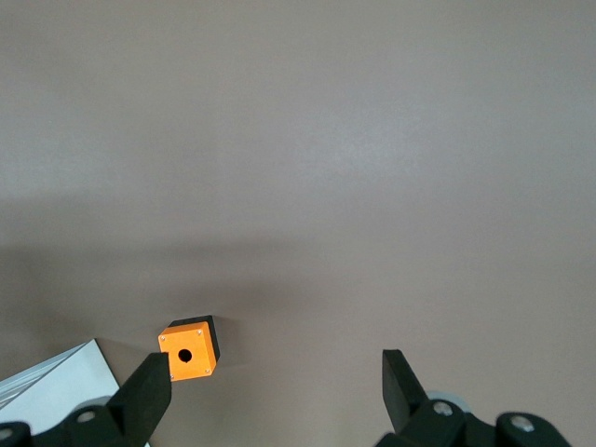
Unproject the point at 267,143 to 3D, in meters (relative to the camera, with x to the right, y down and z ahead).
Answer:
(-0.053, -0.131, 0.583)

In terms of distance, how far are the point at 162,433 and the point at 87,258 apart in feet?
1.118

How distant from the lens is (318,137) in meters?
0.580

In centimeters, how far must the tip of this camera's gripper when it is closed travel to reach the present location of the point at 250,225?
44.4

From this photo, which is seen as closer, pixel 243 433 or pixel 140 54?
pixel 140 54

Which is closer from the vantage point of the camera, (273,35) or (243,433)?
(273,35)

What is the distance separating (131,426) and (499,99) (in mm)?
644

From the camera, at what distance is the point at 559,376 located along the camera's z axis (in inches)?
24.49

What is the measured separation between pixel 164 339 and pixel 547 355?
0.644m

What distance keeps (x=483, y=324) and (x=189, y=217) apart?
53.1cm

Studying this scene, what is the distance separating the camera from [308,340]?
620mm

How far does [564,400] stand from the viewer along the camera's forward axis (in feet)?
2.058

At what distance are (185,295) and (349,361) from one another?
0.999 feet

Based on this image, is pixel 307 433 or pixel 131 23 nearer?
pixel 131 23

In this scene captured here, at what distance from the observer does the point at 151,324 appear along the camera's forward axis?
620mm

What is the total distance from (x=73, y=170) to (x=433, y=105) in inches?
23.51

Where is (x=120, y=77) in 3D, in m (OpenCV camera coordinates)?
(-0.288, -0.236, 0.573)

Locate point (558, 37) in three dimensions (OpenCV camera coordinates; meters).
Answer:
(0.402, -0.292, 0.557)

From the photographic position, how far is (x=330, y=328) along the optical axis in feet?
2.025

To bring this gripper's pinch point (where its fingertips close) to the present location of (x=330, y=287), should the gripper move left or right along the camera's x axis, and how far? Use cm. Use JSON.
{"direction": "right", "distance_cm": 6.1}

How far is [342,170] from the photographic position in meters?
0.586

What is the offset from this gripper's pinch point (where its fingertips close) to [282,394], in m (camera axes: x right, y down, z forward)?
(-0.020, 0.239, 0.469)

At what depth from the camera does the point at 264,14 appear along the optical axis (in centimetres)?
55.9

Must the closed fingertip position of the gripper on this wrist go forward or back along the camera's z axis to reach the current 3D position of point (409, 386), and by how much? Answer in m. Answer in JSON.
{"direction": "back", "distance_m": 0.046}

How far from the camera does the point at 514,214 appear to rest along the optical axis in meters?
0.590
